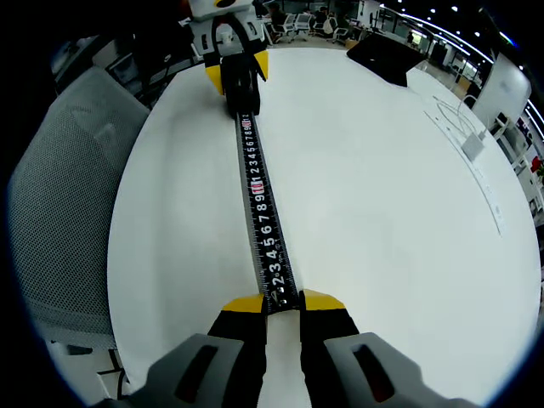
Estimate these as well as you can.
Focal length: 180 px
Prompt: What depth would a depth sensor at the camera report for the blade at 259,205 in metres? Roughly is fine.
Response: 0.15 m.

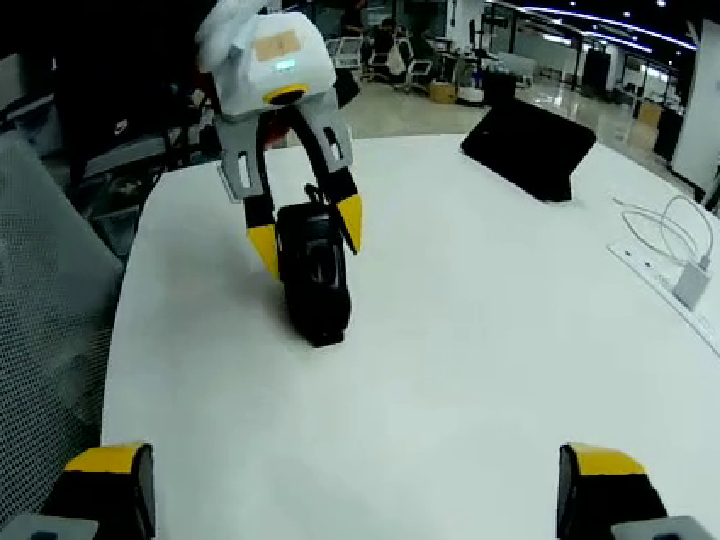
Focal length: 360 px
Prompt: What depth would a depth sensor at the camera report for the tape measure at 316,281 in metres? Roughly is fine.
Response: 0.25 m.

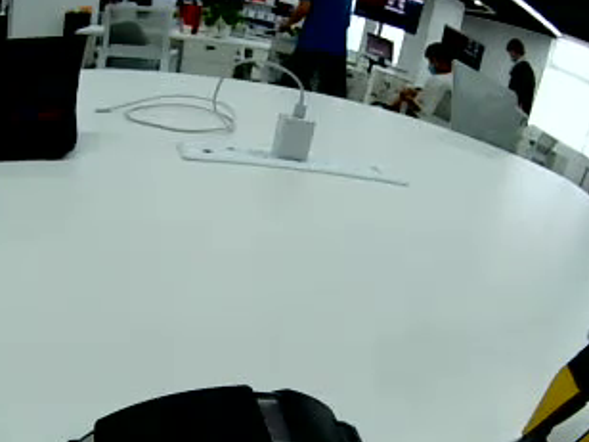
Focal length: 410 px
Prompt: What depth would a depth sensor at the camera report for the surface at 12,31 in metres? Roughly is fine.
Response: 3.77 m.

